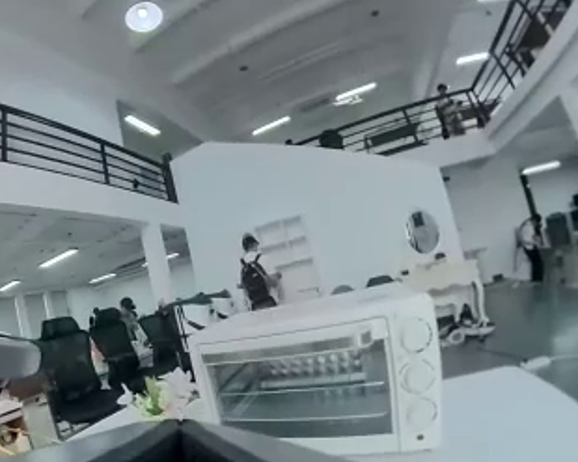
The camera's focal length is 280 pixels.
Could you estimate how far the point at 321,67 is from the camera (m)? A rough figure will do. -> 7.23
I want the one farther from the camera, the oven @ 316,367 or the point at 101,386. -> point at 101,386
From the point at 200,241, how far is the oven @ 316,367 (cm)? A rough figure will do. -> 419
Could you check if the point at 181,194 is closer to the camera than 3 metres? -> no
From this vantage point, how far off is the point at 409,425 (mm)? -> 396
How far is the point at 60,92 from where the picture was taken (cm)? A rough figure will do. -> 309
